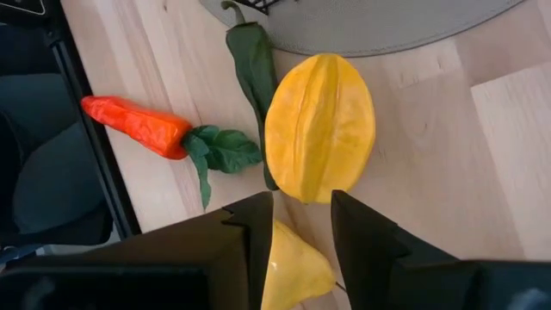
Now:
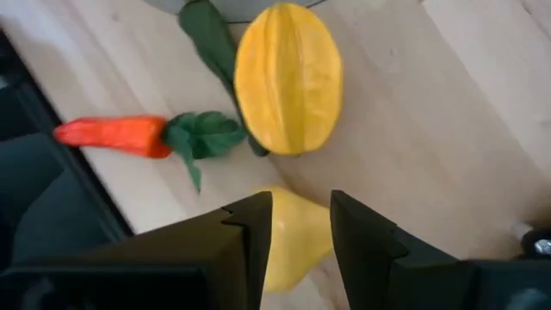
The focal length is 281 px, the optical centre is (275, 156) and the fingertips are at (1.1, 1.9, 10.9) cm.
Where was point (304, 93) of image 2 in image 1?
[330, 149]
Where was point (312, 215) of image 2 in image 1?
[305, 257]
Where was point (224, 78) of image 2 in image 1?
[256, 107]
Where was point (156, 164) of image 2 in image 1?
[170, 160]
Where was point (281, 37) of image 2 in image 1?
[323, 93]
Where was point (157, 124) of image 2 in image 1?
[181, 129]
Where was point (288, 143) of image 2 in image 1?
[302, 190]
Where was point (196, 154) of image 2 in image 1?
[211, 164]
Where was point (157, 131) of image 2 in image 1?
[180, 135]
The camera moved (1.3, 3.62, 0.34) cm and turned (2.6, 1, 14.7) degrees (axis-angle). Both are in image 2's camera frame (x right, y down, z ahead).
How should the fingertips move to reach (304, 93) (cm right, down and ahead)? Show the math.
Match in image 1: (330, 149)
Lens distortion: small
With the camera's turn undone = (330, 149) rotated by (-2.6, -1, -14.7) degrees = (323, 149)
Shift in y = 149 - 93 = 56 px
Pixels from centre = 149 - 156 = -7 px
Depth = (focal length · move down - pixels from centre · move ahead) / shift = (281 · 3.62 - (-7) · 0.34) / 56 = (1017.22 - (-2.38)) / 56 = 1019.6 / 56 = 18.2 cm
Right of the camera = (x - centre x) · depth / focal length = (304 - 275) · 18.2 / 281 = 1.9 cm
Down from the camera = (y - centre y) · depth / focal length = (93 - 156) · 18.2 / 281 = -4.1 cm
From the fingertips = (right, down, depth) - fingertips = (1.9, -4.1, 18.2) - (1.1, 1.9, 10.9) = (0.8, -6.0, 7.3) cm
Would closing now pinch that exact spot? no
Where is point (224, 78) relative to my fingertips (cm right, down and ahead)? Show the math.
Match in image 1: (256, 107)
Lens distortion: small
With the camera's turn undone = (256, 107) rotated by (-2.6, -1, -14.7) degrees = (241, 127)
Shift in y = 127 - 78 = 49 px
Pixels from centre = 127 - 156 = -29 px
Depth = (focal length · move down - pixels from centre · move ahead) / shift = (281 · 3.62 - (-29) · 0.34) / 49 = (1017.22 - (-9.86)) / 49 = 1027.08 / 49 = 21.0 cm
Right of the camera = (x - centre x) · depth / focal length = (224 - 275) · 21.0 / 281 = -3.8 cm
Down from the camera = (y - centre y) · depth / focal length = (78 - 156) · 21.0 / 281 = -5.8 cm
From the fingertips = (right, down, depth) - fingertips = (-3.8, -5.8, 21.0) - (1.1, 1.9, 10.9) = (-4.9, -7.7, 10.1) cm
Would closing now pinch that exact spot? no
